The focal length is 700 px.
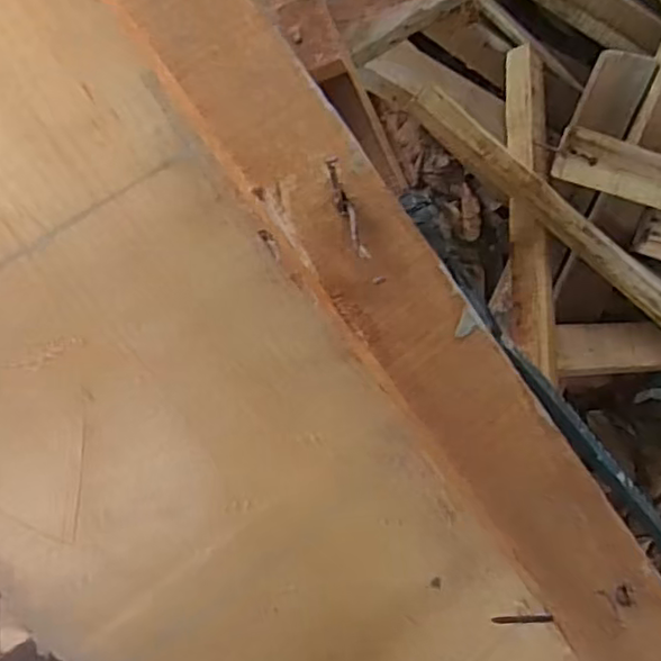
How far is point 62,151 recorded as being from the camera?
405 mm

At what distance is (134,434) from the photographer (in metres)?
0.430

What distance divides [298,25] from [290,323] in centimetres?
23.9

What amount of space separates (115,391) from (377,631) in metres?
0.236

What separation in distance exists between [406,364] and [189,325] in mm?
149

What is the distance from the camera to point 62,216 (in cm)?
40.8

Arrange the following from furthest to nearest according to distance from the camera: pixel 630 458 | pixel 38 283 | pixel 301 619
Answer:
pixel 630 458, pixel 301 619, pixel 38 283

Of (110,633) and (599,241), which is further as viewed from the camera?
(599,241)

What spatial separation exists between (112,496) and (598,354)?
21.80 inches

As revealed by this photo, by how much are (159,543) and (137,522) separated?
0.77 inches

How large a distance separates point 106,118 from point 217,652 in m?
0.334

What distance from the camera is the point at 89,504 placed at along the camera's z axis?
1.405ft

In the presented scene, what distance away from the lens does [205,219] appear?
423 mm

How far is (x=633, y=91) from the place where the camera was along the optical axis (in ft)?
2.393

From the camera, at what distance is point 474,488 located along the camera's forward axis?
0.347 m

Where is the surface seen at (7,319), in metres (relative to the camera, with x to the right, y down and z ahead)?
(-0.176, -0.006, 0.408)

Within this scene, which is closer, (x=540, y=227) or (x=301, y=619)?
(x=301, y=619)

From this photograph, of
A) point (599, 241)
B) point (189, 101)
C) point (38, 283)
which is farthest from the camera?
point (599, 241)

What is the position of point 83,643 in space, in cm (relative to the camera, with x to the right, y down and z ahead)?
(-14.5, 18.6, 43.7)

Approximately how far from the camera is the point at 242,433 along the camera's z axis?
443 mm

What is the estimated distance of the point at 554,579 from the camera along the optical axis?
0.351 meters

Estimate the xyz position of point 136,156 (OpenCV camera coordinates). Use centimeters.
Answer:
(-10.9, -9.9, 41.3)

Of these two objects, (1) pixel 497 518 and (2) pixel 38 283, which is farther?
(2) pixel 38 283
